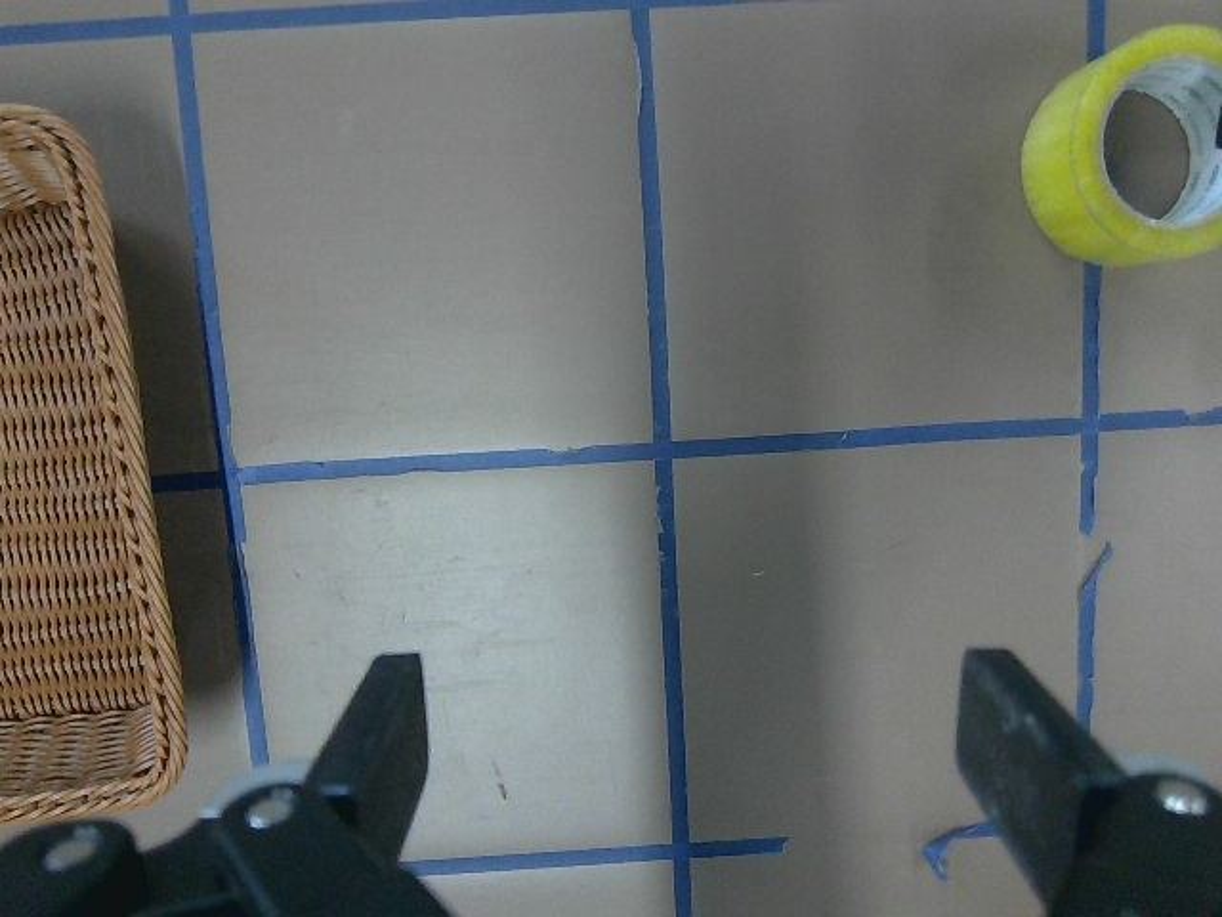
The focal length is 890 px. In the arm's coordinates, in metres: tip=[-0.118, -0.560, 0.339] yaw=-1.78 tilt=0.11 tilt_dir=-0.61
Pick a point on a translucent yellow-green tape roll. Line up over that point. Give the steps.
Translucent yellow-green tape roll: at (1173, 65)
Where the gripper would land: (635, 463)
Gap right in the image ≈ 0.268 m
Gap up in the image ≈ 0.198 m
Image right, in the arm's axes = (cos(yaw), sin(yaw)) = (cos(-1.78), sin(-1.78)) = (-0.208, -0.978)
Image up, in the arm's axes = (-sin(yaw), cos(yaw)) = (0.978, -0.208)
Move = gap right × image right + gap up × image up = 0.268 × (-0.208, -0.978) + 0.198 × (0.978, -0.208) = (0.138, -0.303) m
Target = tip + move = (-0.118, -0.560) + (0.138, -0.303) = (0.020, -0.863) m
Distance to move = √(0.138² + (-0.303)²) = 0.333 m
Lined up before moving (within 0.02 m)? 0.333 ≥ 0.02, so no
